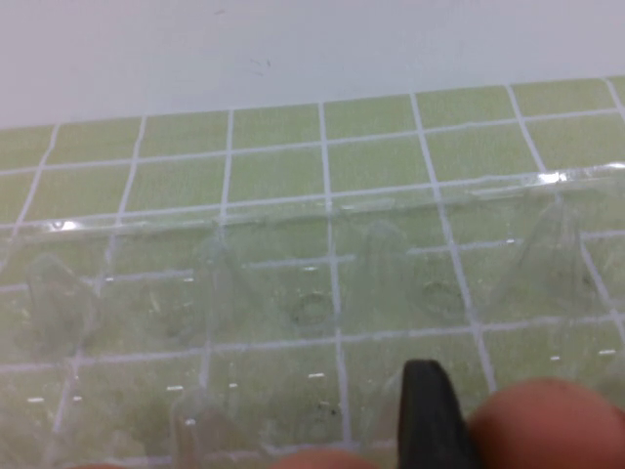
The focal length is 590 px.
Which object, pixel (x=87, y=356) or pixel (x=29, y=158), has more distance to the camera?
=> pixel (x=29, y=158)
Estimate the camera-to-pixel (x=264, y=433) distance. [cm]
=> around 19.6 cm
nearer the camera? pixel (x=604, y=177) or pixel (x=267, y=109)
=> pixel (x=604, y=177)
